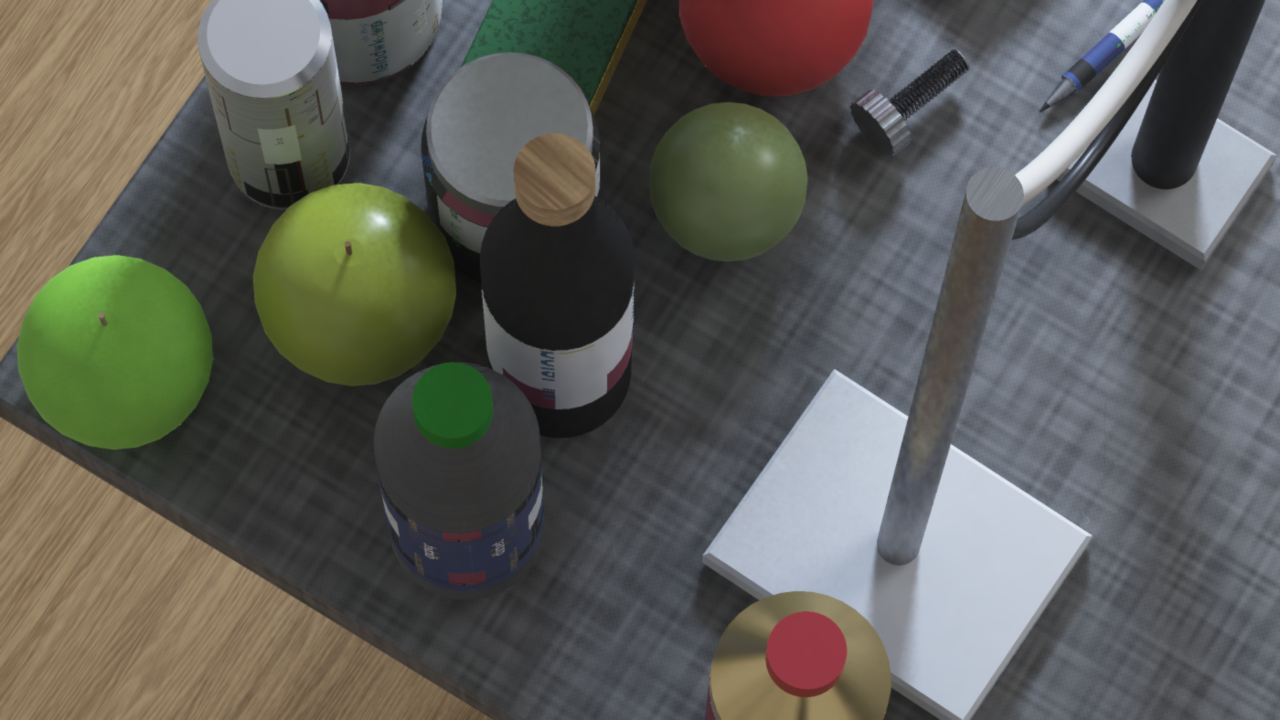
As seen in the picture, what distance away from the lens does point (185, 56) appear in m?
2.50

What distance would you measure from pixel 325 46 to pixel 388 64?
120mm

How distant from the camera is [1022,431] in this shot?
5.287 feet

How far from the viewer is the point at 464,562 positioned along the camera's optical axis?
60.24 inches

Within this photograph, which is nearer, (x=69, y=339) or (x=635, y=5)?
(x=69, y=339)

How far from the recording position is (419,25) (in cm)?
162.7

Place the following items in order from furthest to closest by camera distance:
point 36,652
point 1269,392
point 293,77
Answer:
point 36,652 → point 1269,392 → point 293,77

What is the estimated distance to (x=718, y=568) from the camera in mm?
1583

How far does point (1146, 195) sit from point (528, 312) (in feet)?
1.01

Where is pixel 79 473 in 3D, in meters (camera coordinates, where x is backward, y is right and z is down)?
(-2.406, -0.352, 0.071)

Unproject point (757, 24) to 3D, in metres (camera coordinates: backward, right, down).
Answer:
(-1.594, 0.049, -0.140)

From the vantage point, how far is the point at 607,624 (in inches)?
62.32

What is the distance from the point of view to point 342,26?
159.4 cm

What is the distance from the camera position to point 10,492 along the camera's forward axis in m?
2.40

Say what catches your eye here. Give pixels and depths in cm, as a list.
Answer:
- can (275,97): 151.6 cm
- ball (728,182): 157.6 cm

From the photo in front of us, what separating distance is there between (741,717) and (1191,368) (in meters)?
0.28

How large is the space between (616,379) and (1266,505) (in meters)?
0.28

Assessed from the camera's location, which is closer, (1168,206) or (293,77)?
(293,77)
